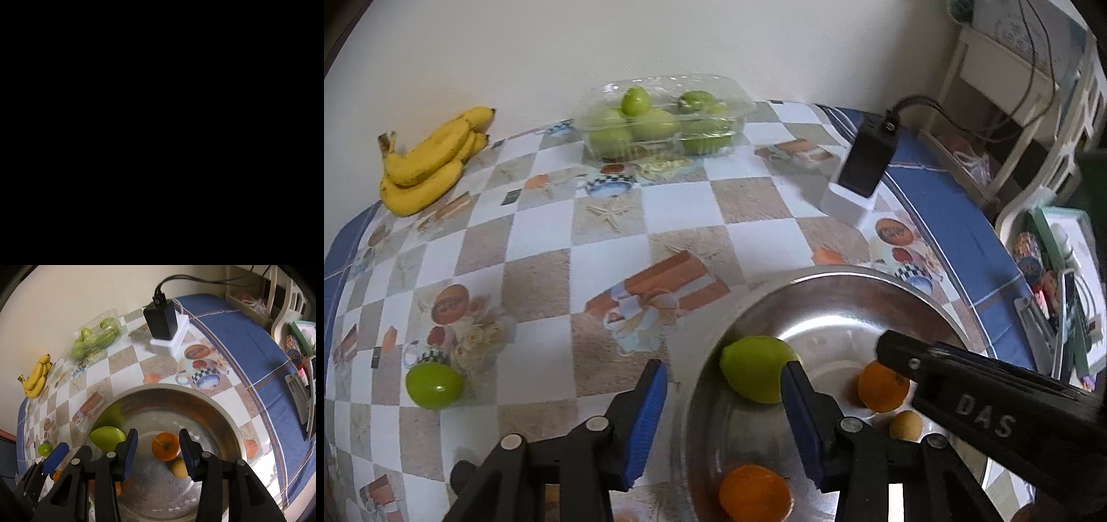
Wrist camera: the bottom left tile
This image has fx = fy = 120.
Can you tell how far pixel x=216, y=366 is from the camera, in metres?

approximately 0.190 metres

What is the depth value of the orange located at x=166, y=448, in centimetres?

approximately 13.4 centimetres

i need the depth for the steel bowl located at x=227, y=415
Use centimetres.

approximately 12.9 centimetres

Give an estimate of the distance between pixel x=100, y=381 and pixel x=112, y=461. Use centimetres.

approximately 21.1 centimetres

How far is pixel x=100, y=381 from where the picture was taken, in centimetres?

approximately 23.9 centimetres

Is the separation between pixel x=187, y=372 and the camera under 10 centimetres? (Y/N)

N

